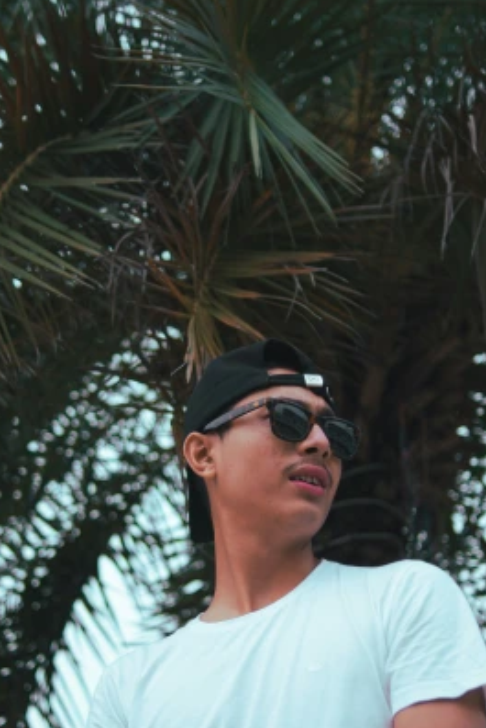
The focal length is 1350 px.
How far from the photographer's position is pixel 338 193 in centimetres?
442

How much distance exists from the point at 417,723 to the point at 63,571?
4.17m

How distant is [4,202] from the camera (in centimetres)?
390

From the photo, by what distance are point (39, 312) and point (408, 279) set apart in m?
1.28

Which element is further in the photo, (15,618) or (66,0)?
(15,618)

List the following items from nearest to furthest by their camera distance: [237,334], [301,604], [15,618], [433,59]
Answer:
[301,604]
[237,334]
[433,59]
[15,618]

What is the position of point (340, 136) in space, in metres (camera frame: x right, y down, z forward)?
(0.34, -0.80, 4.81)

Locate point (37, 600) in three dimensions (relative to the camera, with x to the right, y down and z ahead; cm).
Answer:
(-91, 104, 586)

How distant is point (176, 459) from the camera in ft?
18.8

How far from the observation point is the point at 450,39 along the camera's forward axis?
17.0 ft

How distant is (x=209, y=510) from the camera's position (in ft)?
8.53

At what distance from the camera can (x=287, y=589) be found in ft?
7.62

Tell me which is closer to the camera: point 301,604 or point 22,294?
point 301,604

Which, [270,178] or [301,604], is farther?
[270,178]

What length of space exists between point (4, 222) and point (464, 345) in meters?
1.83

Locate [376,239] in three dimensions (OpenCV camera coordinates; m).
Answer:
(0.45, -0.41, 4.55)

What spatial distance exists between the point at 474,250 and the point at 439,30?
57.4 inches

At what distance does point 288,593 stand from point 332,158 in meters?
2.04

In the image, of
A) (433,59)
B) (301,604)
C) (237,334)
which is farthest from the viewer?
(433,59)

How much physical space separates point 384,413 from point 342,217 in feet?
2.57

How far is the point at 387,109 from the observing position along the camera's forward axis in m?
4.61

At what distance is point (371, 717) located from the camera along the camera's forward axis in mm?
1972

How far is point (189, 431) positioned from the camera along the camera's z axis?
2.53 metres
